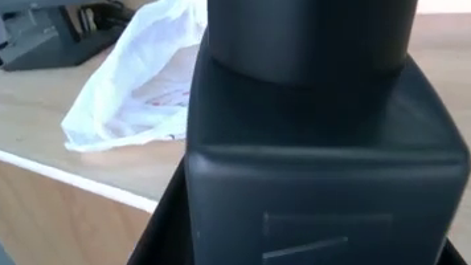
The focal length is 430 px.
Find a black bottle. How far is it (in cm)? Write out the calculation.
Location: (327, 158)
Edge pixels: (188, 143), (465, 145)
Apparent span = sqrt((465 - 188)^2 + (145 - 143)^2) = 277 px
True span: about 3.6 cm
Distance from the camera = focal length * true span / apparent span = 430 * 3.6 / 277 = 5.6 cm
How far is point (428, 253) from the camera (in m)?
0.063
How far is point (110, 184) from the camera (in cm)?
46.4
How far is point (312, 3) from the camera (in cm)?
5.8
